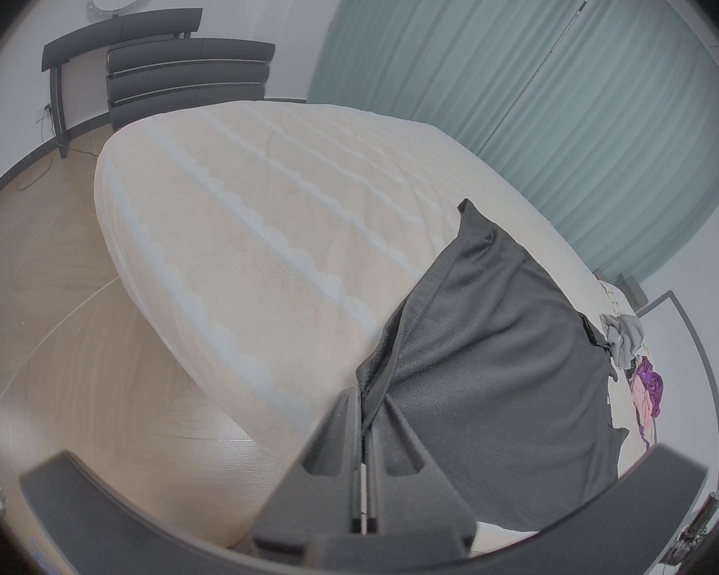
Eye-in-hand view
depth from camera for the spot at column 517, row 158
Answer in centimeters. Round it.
From where the picture was taken, the spot at column 517, row 158 is about 108 cm away.
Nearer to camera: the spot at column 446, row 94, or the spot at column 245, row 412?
Looking at the spot at column 446, row 94 and the spot at column 245, row 412, the camera sits closer to the spot at column 245, row 412.
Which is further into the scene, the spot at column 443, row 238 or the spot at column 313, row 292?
Out of the spot at column 443, row 238 and the spot at column 313, row 292, the one further from the camera is the spot at column 443, row 238.
